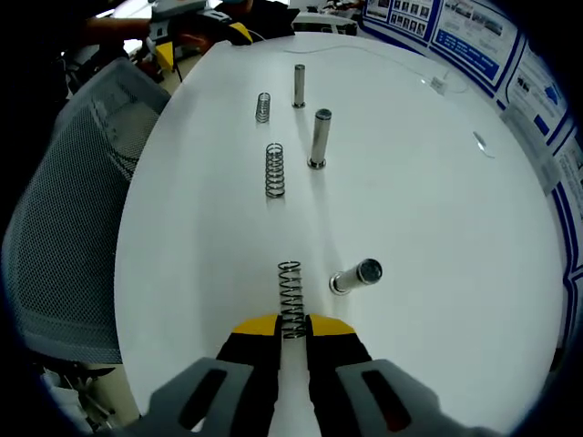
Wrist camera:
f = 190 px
d(point (237, 241), the spring located at (290, 289)) = 2.1 in
more distant: point (341, 257) or point (132, 177) = Point (132, 177)
point (150, 177) compared to the spring located at (290, 289), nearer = The spring located at (290, 289)
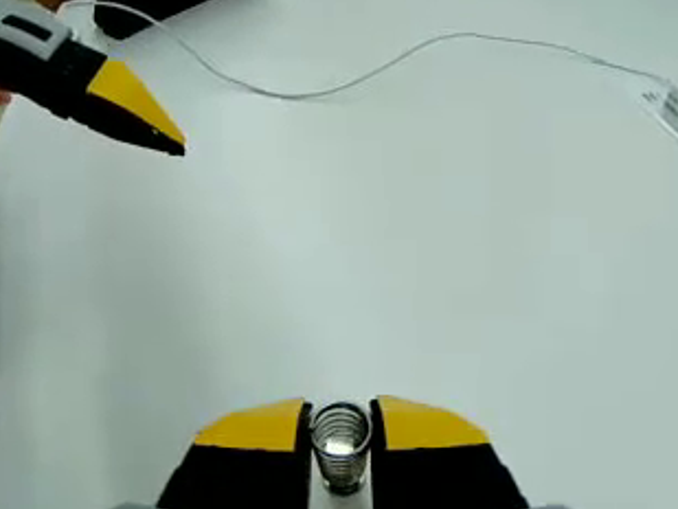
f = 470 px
d(point (492, 240), point (643, 391)) = 4.8 in
more distant: point (556, 132) or point (643, 391) = Point (556, 132)
point (172, 205) compared to point (181, 104), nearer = Point (172, 205)
